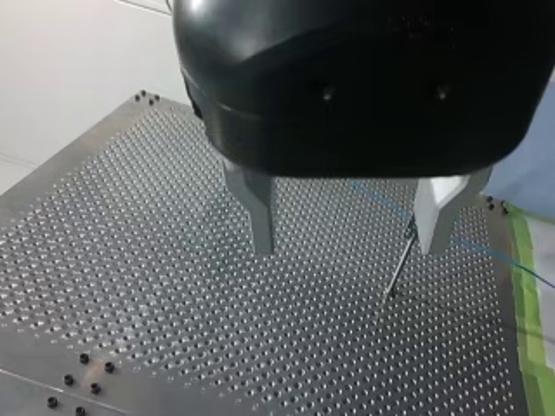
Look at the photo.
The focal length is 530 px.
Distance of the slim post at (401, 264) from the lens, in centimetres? approx. 77 centimetres
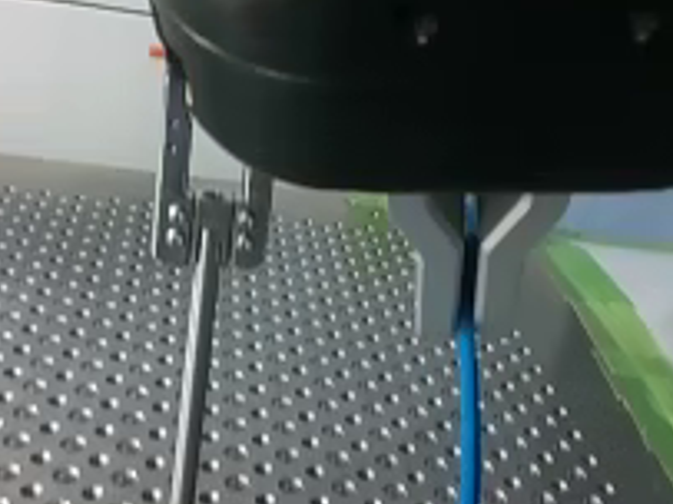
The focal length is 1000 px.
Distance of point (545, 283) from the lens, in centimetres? approx. 62 centimetres
